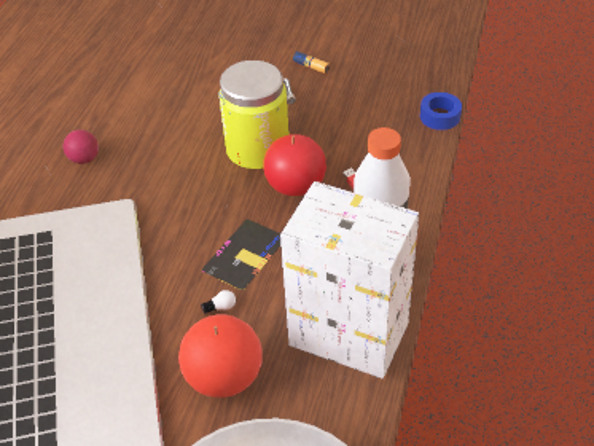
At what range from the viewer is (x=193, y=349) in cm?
75.6

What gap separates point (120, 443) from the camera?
75.4cm

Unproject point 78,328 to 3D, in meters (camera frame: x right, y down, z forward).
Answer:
(-0.213, 0.104, 0.841)

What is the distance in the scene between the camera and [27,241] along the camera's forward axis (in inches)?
36.23

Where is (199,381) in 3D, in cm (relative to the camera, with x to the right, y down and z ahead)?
(-8.6, 14.0, 75.5)

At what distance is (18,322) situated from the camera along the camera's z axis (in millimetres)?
848

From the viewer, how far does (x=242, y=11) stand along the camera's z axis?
1223mm

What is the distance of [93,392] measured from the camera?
0.79 m

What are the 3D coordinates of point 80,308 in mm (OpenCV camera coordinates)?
(-215, 85, 858)

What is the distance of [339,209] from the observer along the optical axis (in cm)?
72.7

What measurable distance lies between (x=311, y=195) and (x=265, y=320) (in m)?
0.17

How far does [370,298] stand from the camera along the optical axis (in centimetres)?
71.9

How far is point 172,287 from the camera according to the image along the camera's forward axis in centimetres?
88.6
